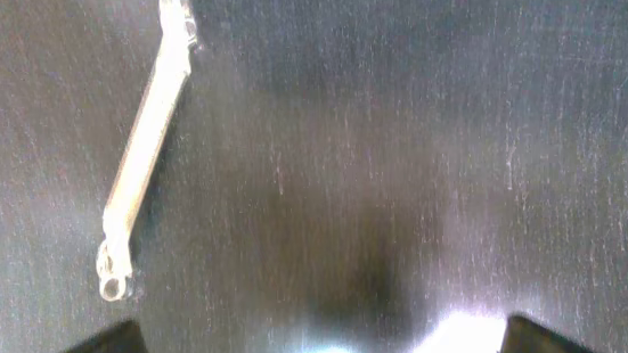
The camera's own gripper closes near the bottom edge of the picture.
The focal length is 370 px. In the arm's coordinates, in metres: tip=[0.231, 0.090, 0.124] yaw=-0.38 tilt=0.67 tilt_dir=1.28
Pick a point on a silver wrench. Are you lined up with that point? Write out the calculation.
Silver wrench: pixel (145, 136)
Going straight down, the gripper lands at: (340, 309)
Gap right in the picture ≈ -0.131 m
Gap up in the picture ≈ 0.107 m
Picture right, in the arm's axes = (cos(yaw), sin(yaw)) = (cos(-0.38), sin(-0.38)) = (0.929, -0.371)
Picture up, in the arm's axes = (-sin(yaw), cos(yaw)) = (0.371, 0.929)
Move = gap right × picture right + gap up × picture up = -0.131 × (0.929, -0.371) + 0.107 × (0.371, 0.929) = (-0.082, 0.148) m
Target = tip + move = (0.231, 0.090) + (-0.082, 0.148) = (0.149, 0.238) m
Length of the move = √((-0.082)² + 0.148²) = 0.169 m
Lined up (within 0.02 m)? 0.169 ≥ 0.02, so no
